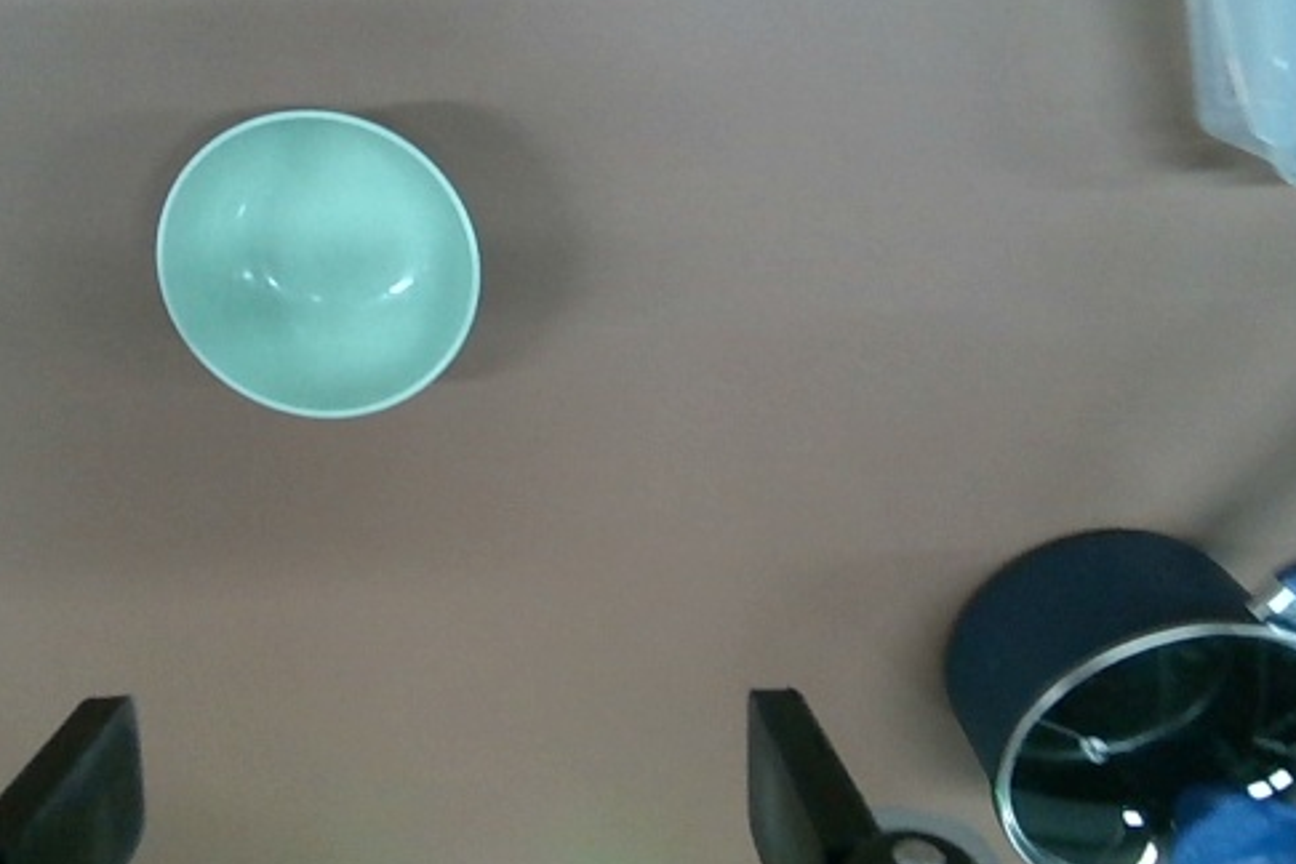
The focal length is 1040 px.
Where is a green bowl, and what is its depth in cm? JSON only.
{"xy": [316, 252], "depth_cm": 47.0}
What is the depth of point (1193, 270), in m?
0.475
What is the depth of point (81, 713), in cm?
14.1
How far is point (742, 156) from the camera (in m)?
0.460
